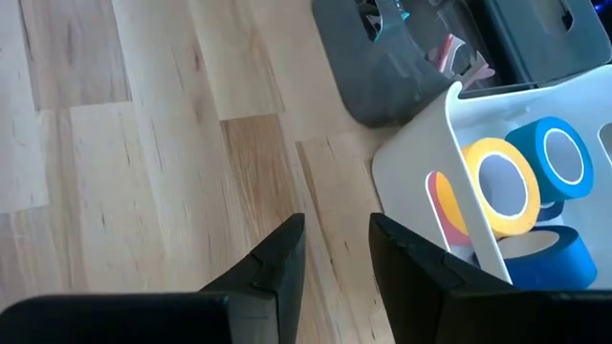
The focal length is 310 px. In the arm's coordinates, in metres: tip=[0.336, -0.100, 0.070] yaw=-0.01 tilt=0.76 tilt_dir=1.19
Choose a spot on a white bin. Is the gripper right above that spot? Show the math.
White bin: pixel (410, 178)
Going straight down, the gripper lands at: (284, 247)
Gap right in the image ~ 0.065 m
Gap up in the image ~ 0.038 m
Image right, in the arm's axes = (cos(yaw), sin(yaw)) = (cos(-0.01), sin(-0.01)) = (1.000, -0.010)
Image up, in the arm's axes = (-sin(yaw), cos(yaw)) = (0.010, 1.000)
Move = gap right * image right + gap up * image up = 0.065 * (1.000, -0.010) + 0.038 * (0.010, 1.000) = (0.065, 0.037) m
New position = tip + move = (0.336, -0.100) + (0.065, 0.037) = (0.401, -0.063) m
Length of the move = sqrt(0.065**2 + 0.037**2) = 0.075 m
Lined up (within 0.02 m)? 0.075 >= 0.02, so no
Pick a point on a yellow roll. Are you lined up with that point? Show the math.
Yellow roll: pixel (498, 186)
Going straight down, the gripper lands at: (284, 247)
Gap right in the image ~ 0.124 m
Gap up in the image ~ 0.036 m
Image right, in the arm's axes = (cos(yaw), sin(yaw)) = (cos(-0.01), sin(-0.01)) = (1.000, -0.010)
Image up, in the arm's axes = (-sin(yaw), cos(yaw)) = (0.010, 1.000)
Move = gap right * image right + gap up * image up = 0.124 * (1.000, -0.010) + 0.036 * (0.010, 1.000) = (0.124, 0.035) m
New position = tip + move = (0.336, -0.100) + (0.124, 0.035) = (0.460, -0.065) m
Length of the move = sqrt(0.124**2 + 0.035**2) = 0.129 m
Lined up (within 0.02 m)? 0.129 >= 0.02, so no
